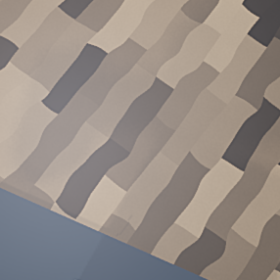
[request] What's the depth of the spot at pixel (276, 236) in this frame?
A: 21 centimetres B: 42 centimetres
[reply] A
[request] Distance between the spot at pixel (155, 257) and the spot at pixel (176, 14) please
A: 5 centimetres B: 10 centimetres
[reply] B
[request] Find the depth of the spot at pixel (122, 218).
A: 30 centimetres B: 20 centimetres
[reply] B
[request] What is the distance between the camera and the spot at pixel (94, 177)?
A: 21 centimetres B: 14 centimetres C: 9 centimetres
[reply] A
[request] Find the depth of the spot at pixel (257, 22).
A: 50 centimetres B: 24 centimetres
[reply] B
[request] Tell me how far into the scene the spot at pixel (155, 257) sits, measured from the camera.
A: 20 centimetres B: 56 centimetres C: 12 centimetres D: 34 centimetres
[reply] A
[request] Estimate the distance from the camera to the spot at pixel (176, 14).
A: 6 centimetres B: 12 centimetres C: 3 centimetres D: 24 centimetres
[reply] D
